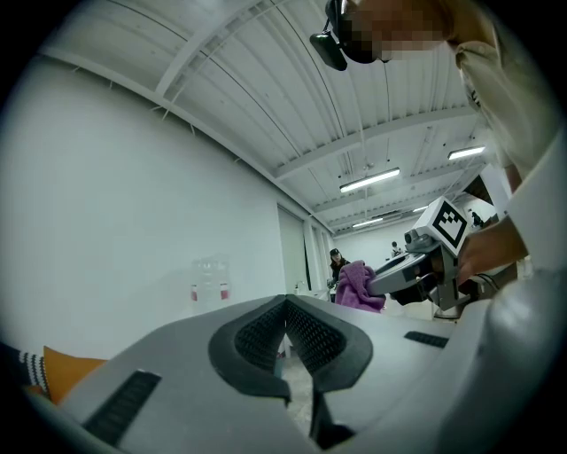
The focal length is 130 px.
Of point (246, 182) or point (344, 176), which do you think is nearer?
point (246, 182)

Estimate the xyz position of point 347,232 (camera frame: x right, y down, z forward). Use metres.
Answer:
(2.586, 0.240, 5.038)

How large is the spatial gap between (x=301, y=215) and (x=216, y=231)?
105.77 inches

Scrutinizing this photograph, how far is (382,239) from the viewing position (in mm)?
4616

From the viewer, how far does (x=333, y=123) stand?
1.529m

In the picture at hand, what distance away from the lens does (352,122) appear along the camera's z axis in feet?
4.918

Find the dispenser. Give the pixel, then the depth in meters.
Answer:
(209,286), 0.737 meters

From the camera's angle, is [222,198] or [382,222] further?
[382,222]

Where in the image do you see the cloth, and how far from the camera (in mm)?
(359,286), 176 mm

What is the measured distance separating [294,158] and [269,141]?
1.769ft

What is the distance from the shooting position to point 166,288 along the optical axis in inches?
28.47

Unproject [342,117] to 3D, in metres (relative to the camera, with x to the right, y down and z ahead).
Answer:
(0.809, -1.494, 1.434)

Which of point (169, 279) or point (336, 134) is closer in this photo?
point (169, 279)

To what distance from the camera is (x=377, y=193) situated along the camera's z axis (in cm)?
317.6

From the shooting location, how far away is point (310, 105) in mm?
1290

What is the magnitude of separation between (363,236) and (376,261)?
111.1 cm

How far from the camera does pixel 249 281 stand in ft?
4.705

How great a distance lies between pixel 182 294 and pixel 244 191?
1461 mm

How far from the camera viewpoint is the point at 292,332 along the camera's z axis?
0.298 feet
